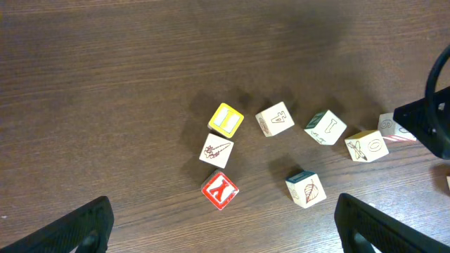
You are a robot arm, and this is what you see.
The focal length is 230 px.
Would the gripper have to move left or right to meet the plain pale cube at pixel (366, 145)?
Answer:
Right.
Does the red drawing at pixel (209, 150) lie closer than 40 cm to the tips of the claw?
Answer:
Yep.
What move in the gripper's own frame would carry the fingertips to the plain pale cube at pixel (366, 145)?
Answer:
16.8 cm to the right, 6.6 cm down and 16.2 cm forward.
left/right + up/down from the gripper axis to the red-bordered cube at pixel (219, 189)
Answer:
0.6 cm to the left and 9.5 cm down.
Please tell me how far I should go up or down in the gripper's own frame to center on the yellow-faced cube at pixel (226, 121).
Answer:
3.4 cm down.
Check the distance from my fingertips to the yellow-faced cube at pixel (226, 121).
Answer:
About 16.2 cm.
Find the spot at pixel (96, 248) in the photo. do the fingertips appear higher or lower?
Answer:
Higher.
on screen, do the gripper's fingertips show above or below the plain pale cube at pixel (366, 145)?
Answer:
Below.
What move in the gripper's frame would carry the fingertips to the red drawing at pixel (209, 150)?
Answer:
1.7 cm to the left, 5.9 cm down and 14.1 cm forward.
